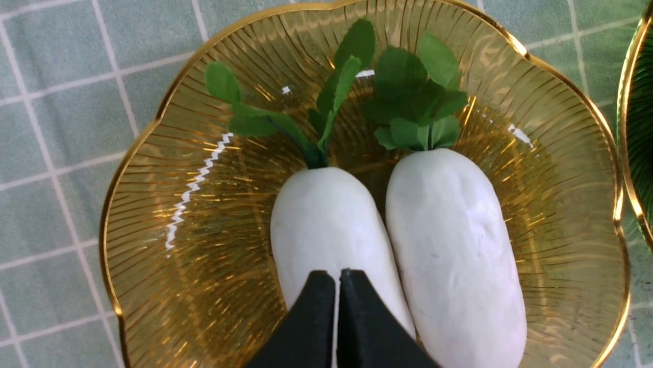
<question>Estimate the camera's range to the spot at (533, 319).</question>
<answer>25.9 centimetres</answer>
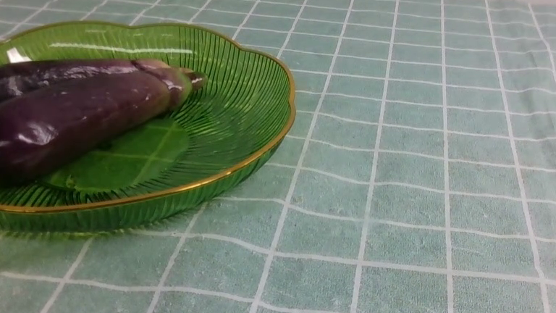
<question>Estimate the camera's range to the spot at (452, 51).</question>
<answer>60.1 centimetres</answer>
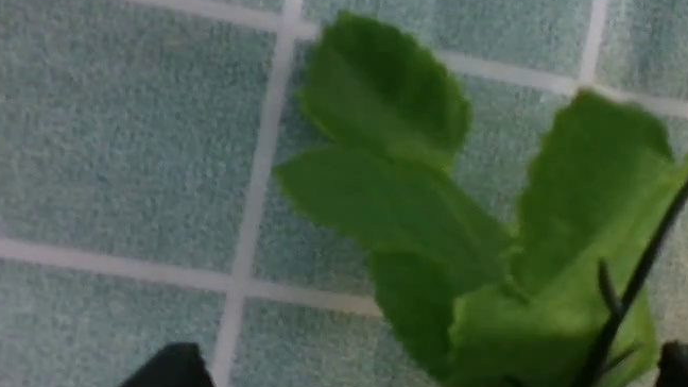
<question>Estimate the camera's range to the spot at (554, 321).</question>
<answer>11.4 centimetres</answer>
